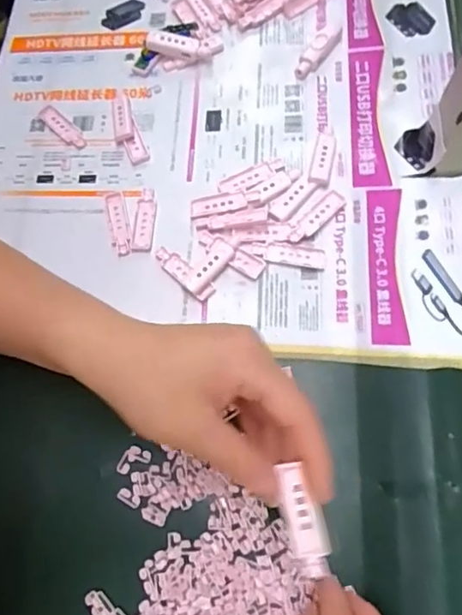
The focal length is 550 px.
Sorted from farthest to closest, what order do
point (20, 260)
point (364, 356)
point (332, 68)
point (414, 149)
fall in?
point (332, 68)
point (414, 149)
point (364, 356)
point (20, 260)

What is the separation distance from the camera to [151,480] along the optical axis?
1.177 ft

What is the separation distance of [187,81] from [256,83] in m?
0.062

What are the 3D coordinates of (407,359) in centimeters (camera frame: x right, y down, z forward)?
(11.8, 3.5, 38.1)

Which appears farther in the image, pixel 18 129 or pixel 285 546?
pixel 18 129

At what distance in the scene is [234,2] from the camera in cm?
49.3

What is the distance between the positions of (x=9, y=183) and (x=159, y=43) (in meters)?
0.175

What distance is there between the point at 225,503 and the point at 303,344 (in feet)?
0.386

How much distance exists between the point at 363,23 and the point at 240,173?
184mm

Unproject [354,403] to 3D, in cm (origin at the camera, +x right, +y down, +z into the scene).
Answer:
(8.1, 6.4, 37.3)

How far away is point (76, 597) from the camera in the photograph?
1.101 ft

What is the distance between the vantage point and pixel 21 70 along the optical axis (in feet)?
1.605

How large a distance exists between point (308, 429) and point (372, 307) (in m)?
0.156

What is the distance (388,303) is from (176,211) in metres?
0.172

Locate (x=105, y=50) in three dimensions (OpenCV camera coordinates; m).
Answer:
(-0.115, -0.236, 0.493)

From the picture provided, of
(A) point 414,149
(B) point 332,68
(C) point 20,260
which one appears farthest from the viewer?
(B) point 332,68

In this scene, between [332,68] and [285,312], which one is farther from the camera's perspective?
[332,68]

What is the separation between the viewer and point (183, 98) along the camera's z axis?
0.467m

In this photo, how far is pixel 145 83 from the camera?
1.555 ft

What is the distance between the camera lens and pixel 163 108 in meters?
0.466

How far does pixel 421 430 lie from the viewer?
0.364 m

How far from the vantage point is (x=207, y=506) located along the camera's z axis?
35.1 cm
